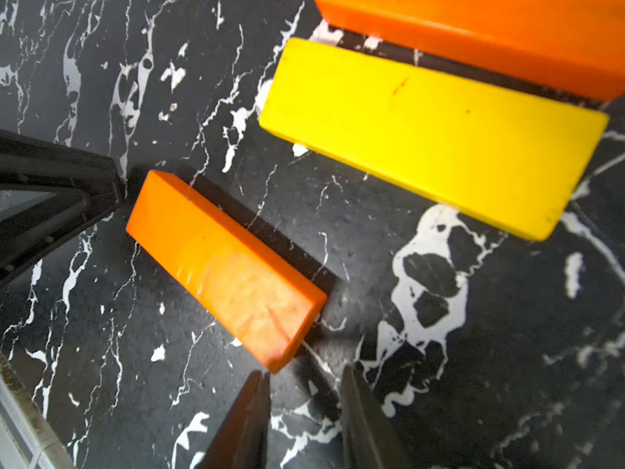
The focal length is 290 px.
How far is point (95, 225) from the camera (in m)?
0.157
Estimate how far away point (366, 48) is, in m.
0.102
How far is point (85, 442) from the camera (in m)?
0.153
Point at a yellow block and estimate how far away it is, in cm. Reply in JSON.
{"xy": [486, 148], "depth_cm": 7.2}
